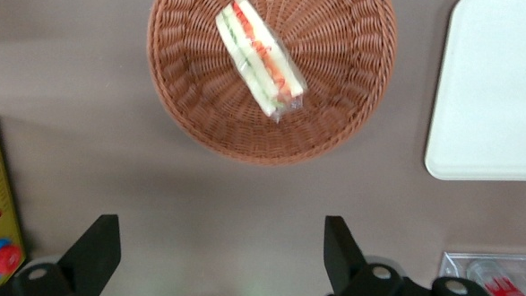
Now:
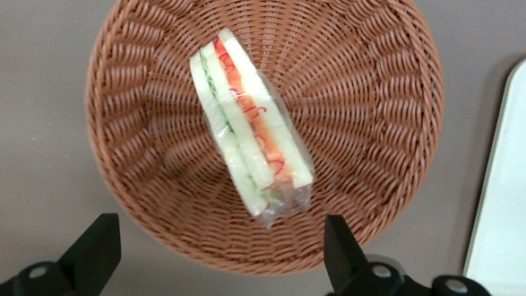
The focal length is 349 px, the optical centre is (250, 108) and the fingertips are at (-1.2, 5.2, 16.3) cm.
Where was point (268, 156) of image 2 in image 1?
[274, 78]
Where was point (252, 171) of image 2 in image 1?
[265, 89]
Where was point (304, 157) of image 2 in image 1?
[297, 77]
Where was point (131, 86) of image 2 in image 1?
[175, 40]
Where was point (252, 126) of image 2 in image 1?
[262, 60]
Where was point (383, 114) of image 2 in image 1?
[358, 46]
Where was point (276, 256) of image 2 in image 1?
[286, 153]
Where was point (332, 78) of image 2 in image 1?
[319, 22]
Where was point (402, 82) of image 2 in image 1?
[369, 21]
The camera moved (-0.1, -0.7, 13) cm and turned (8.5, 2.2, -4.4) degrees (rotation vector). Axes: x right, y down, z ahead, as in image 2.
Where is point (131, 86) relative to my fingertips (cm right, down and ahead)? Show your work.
In image 1: (175, 40)
Lens distortion: small
Without the rotation = (175, 40) rotated by (-8.5, -2.2, 4.4) degrees = (166, 86)
Disparity in x = 166 - 131 = 35 px
Pixels from centre = 166 - 250 = -84 px
Depth = (focal length * move right - pixels from centre * move ahead) / disparity = (349 * (-0.1) - (-84) * 13) / 35 = (-34.9 - (-1092)) / 35 = 1057.1 / 35 = 30.2 cm
Right of the camera = (x - centre x) * depth / focal length = (131 - 250) * 30.2 / 349 = -10.3 cm
Down from the camera = (y - centre y) * depth / focal length = (86 - 108) * 30.2 / 349 = -1.9 cm
Offset = (right, down, depth) - fingertips = (-10.3, -1.9, 30.2) - (-1.2, 5.2, 16.3) = (-9.1, -7.1, 13.9) cm
Would closing now pinch that exact spot? no
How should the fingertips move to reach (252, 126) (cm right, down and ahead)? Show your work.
In image 1: (262, 60)
Lens distortion: small
Without the rotation = (262, 60) rotated by (-8.5, -2.2, 4.4) degrees = (250, 113)
Disparity in y = 113 - 126 = -13 px
Pixels from centre = 113 - 108 = 5 px
Depth = (focal length * move down - pixels from centre * move ahead) / disparity = (349 * (-0.7) - 5 * 13) / (-13) = (-244.3 - 65) / (-13) = -309.3 / (-13) = 23.8 cm
Right of the camera = (x - centre x) * depth / focal length = (252 - 250) * 23.8 / 349 = 0.1 cm
Down from the camera = (y - centre y) * depth / focal length = (126 - 108) * 23.8 / 349 = 1.2 cm
Offset = (right, down, depth) - fingertips = (0.1, 1.2, 23.8) - (-1.2, 5.2, 16.3) = (1.3, -4.0, 7.5) cm
Would closing now pinch that exact spot? no
